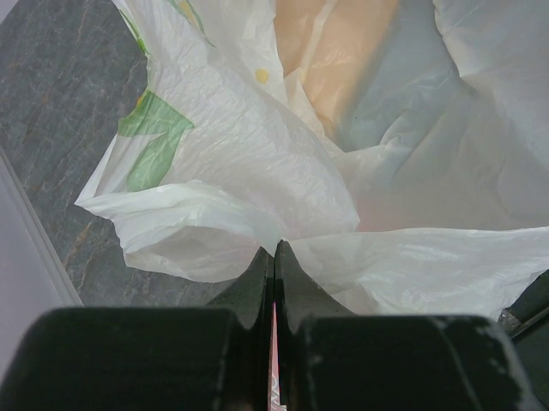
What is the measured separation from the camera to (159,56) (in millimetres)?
172

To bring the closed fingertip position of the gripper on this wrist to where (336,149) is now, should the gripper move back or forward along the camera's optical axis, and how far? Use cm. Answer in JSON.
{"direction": "forward", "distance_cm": 16.5}

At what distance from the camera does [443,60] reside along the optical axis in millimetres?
298

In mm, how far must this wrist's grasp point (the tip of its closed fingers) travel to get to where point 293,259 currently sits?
27

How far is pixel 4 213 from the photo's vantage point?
0.500 m

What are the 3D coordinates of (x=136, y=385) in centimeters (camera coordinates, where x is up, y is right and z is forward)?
(-1.6, -1.3, 2.9)

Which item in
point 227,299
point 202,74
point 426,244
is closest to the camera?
point 227,299

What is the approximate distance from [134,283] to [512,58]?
43.3 cm

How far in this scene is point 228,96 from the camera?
17.7 centimetres

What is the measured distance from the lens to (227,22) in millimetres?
242

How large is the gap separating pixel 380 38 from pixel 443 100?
84 millimetres

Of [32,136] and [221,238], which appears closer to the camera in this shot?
[221,238]

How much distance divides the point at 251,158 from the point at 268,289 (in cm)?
9.4

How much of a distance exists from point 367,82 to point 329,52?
0.150ft

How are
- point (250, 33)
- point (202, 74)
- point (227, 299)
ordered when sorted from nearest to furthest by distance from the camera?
point (227, 299), point (202, 74), point (250, 33)

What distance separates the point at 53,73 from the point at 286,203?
1.540ft

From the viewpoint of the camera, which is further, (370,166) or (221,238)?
(370,166)

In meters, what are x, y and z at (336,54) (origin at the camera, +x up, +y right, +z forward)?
(0.144, 0.054, 0.316)

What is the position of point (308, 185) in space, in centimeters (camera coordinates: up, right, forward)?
(1.1, 1.5, 17.7)

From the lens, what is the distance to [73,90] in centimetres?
44.8

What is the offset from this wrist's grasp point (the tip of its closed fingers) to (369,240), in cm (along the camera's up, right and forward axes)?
(0.4, 4.1, -0.1)

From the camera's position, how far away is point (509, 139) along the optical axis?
27.5 cm

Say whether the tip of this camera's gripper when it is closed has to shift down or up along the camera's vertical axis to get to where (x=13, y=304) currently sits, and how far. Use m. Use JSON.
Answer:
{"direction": "down", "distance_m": 0.107}

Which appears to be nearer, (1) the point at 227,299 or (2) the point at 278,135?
(1) the point at 227,299

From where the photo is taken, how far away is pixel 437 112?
0.295m

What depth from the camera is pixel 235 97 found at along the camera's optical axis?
17.7 centimetres

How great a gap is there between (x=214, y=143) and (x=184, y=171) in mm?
21
